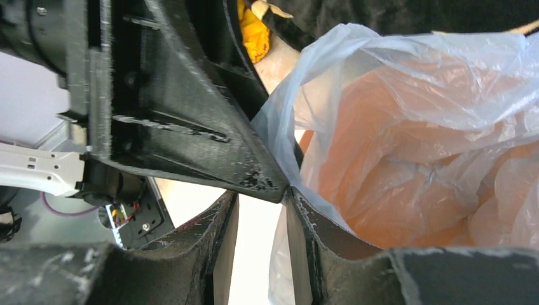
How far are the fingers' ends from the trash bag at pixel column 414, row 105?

14.2 centimeters

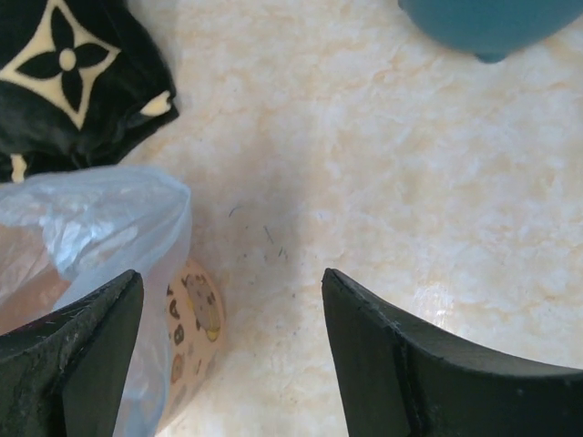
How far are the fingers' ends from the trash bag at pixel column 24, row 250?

28.7 centimeters

